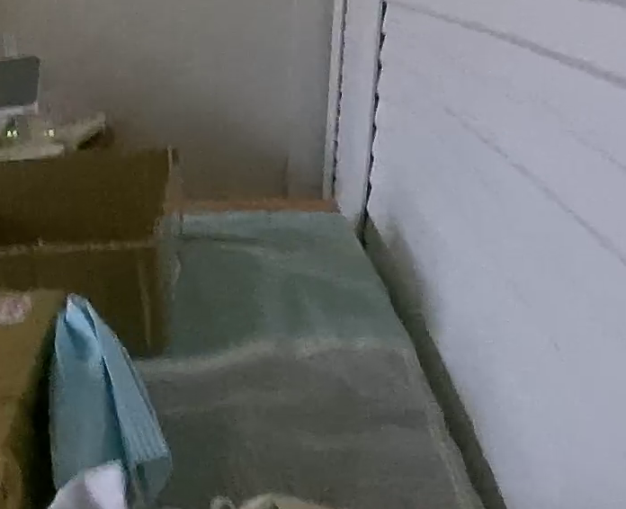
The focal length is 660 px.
Input: how far is pixel (194,128) from pixel (506,275) in real life
(A) 2654 mm (B) 1484 mm (C) 464 mm (D) 829 mm
Output: (D) 829 mm
Input: For this image, determine the depth of pixel (519,396).
(A) 373 mm (B) 263 mm (C) 185 mm (D) 530 mm
Output: (B) 263 mm
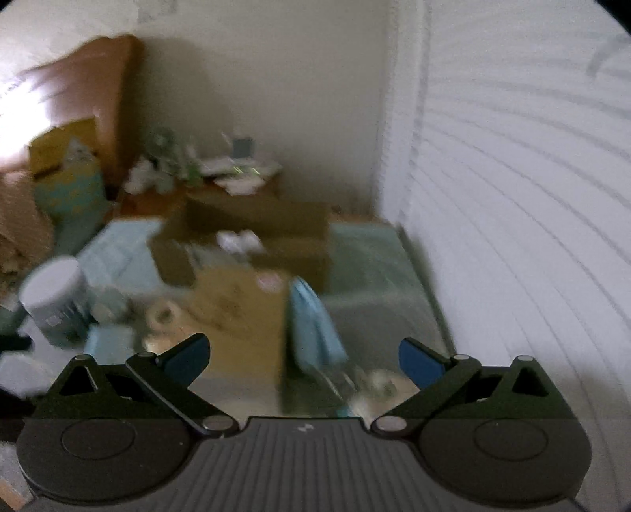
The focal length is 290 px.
Input: how far is pixel (148,329) from pixel (118,371) in real life
(A) 480 mm (B) 261 mm
Output: (B) 261 mm
Input: For this image, determine the depth of pixel (202,237).
(A) 231 mm (B) 445 mm
Output: (B) 445 mm
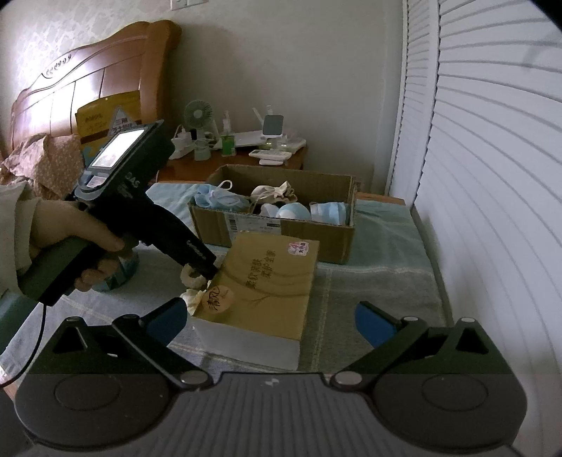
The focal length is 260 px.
Input: how far is pixel (350,63) from pixel (477,116) in real life
(A) 149 mm (B) 717 mm (C) 68 mm (D) 327 mm
Output: (B) 717 mm
Input: For this image, determine the depth of pixel (79,403).
(A) 21 mm (B) 35 mm
Output: (B) 35 mm
